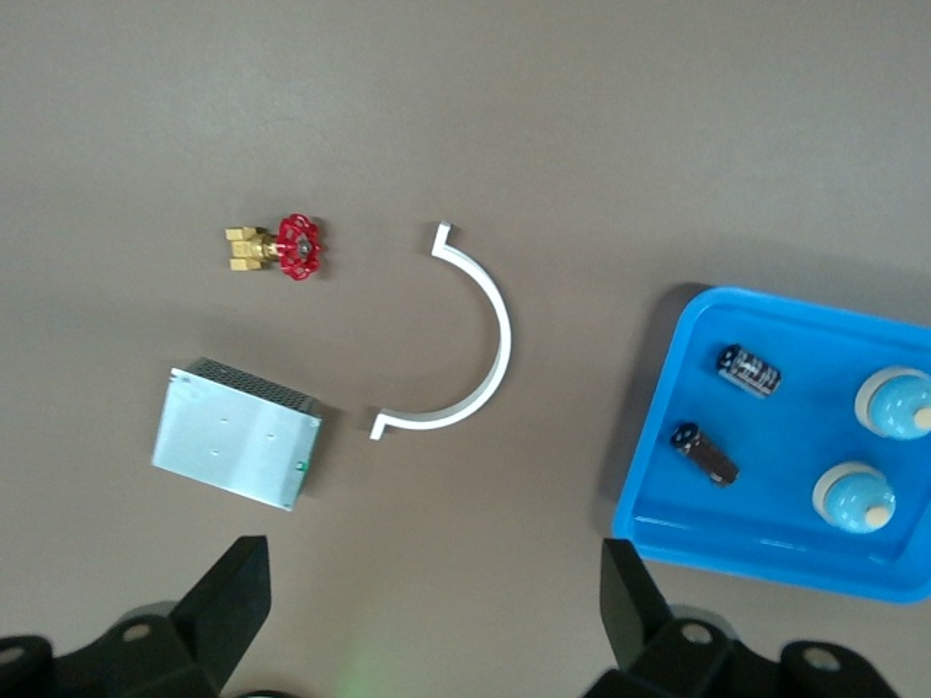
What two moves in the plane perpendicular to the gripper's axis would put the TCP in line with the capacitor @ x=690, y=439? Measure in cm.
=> You'd move 20 cm right and 4 cm down.
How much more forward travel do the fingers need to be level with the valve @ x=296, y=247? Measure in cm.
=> 28 cm.
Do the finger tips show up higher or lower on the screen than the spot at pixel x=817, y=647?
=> In the camera image, the finger tips appear higher than the spot at pixel x=817, y=647.
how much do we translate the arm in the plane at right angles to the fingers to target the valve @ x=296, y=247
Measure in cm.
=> Shift 13 cm left and 12 cm up.
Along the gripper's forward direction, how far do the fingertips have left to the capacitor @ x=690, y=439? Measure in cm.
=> 33 cm more.
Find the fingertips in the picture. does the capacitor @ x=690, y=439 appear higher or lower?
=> In the picture, the capacitor @ x=690, y=439 appears higher than the fingertips.
